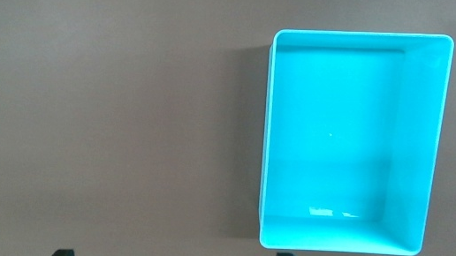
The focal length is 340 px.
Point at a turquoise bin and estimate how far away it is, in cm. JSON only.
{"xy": [420, 141], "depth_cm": 51.4}
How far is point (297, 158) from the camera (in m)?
0.595
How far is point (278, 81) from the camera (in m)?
0.573
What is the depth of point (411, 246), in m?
0.518
